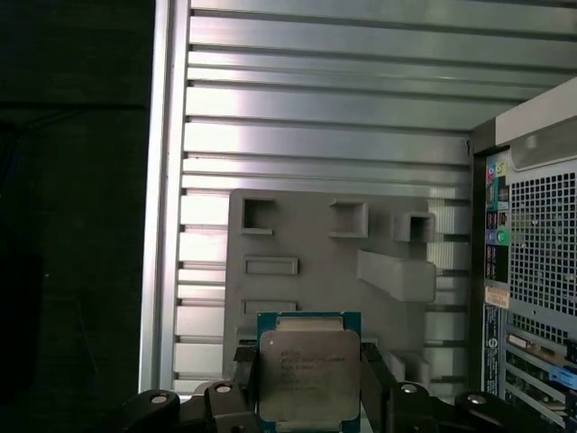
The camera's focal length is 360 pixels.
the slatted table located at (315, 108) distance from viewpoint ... 39.8 cm
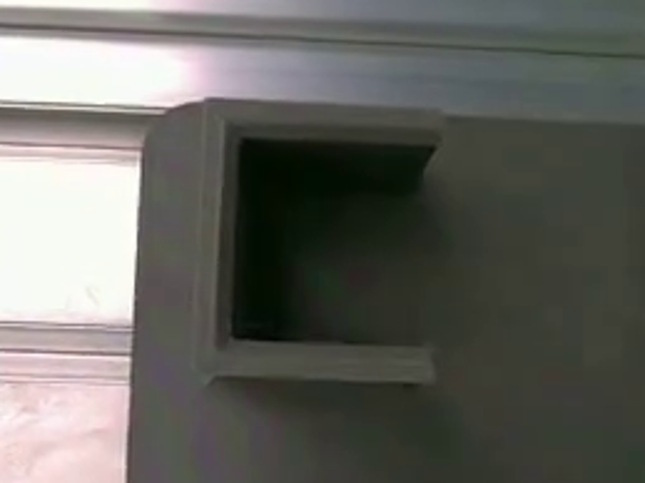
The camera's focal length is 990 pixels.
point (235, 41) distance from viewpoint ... 18.6 cm
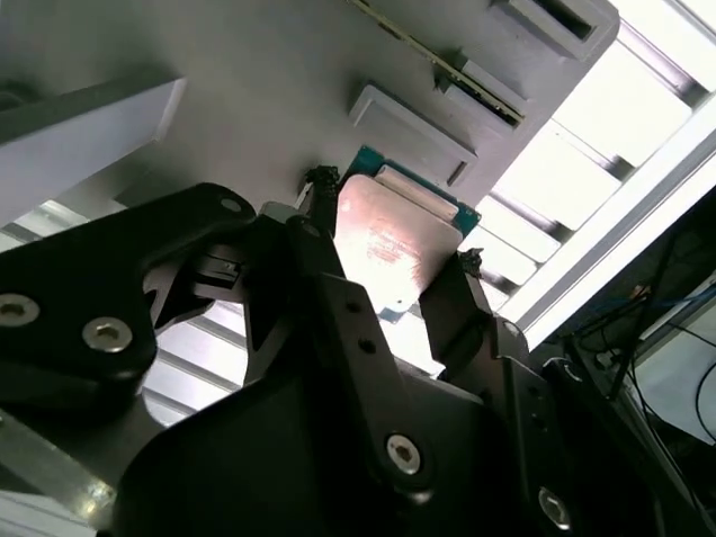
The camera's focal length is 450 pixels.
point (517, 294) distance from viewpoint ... 24.8 cm
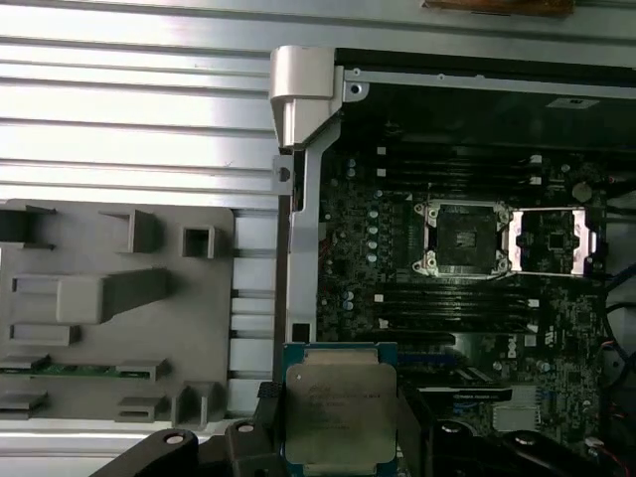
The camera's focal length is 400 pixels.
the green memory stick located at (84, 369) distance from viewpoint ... 36.4 cm
